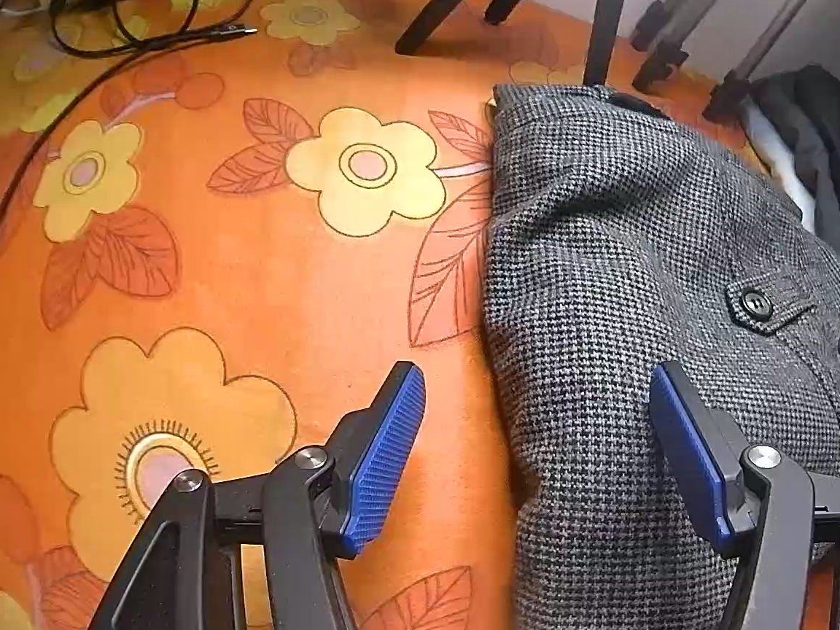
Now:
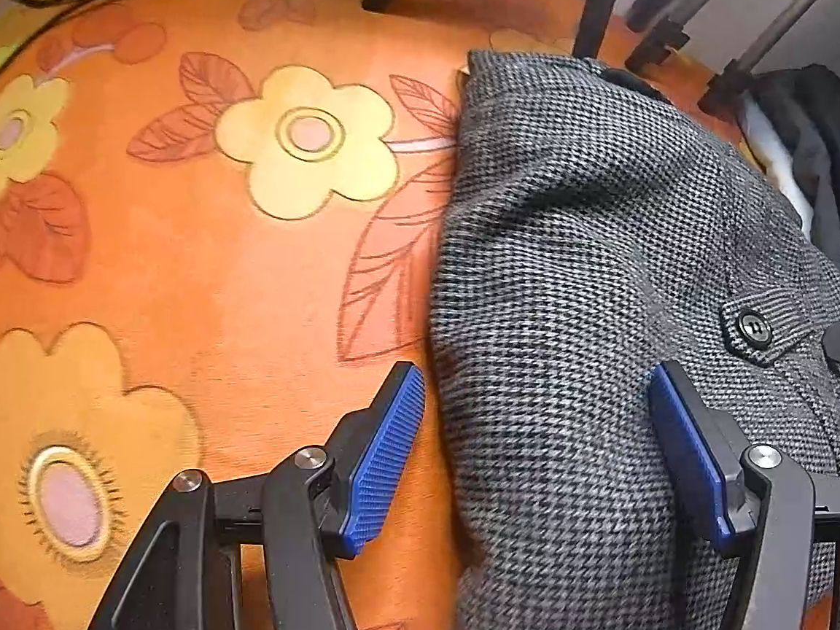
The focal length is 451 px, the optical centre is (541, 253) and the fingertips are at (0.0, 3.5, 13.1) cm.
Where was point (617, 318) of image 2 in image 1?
[635, 291]
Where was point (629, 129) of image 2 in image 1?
[635, 145]
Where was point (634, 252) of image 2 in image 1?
[645, 245]
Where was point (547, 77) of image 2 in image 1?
[563, 106]
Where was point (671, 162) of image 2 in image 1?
[672, 170]
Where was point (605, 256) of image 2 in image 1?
[620, 247]
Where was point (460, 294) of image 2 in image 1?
[507, 286]
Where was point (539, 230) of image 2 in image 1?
[566, 231]
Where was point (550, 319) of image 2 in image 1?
[579, 296]
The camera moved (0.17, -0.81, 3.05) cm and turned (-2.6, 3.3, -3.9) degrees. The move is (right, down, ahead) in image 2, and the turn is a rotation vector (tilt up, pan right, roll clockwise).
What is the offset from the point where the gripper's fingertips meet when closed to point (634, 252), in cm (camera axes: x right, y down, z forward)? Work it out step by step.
Same point in image 1: (645, 245)
Lens distortion: small
Without the rotation = (645, 245) rotated by (2.6, -3.3, 3.9) degrees = (619, 231)
Shift in y = 231 − 252 = -21 px
Pixels from centre = 231 − 253 = -22 px
Depth = (focal length × move down − pixels from centre × move ahead) / shift = (451 × (-0.81) − (-22) × 3.05) / (-21) = (-365.31 − (-67.1)) / (-21) = -298.21 / (-21) = 14.2 cm
Right of the camera = (x − centre x) × depth / focal length = (634 − 541) × 14.2 / 451 = 2.9 cm
Down from the camera = (y − centre y) × depth / focal length = (252 − 253) × 14.2 / 451 = 0.0 cm
Offset = (right, down, depth) − fingertips = (2.9, 0.0, 14.2) − (0.0, 3.5, 13.1) = (2.9, -3.5, 1.1) cm
Is that point where the fingertips would close? no
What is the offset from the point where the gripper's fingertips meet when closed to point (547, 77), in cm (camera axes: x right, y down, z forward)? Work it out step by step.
Same point in image 1: (563, 106)
Lens distortion: small
Without the rotation = (563, 106) rotated by (2.6, -3.3, 3.9) degrees = (548, 84)
Shift in y = 84 − 77 = 7 px, too small to triangulate
Estimated depth ≈ 16.5 cm
Right of the camera ≈ 0.2 cm
Down from the camera ≈ -6.8 cm
Offset = (right, down, depth) − fingertips = (0.2, -6.8, 16.5) − (0.0, 3.5, 13.1) = (0.2, -10.3, 3.4) cm
Is that point where the fingertips would close? no
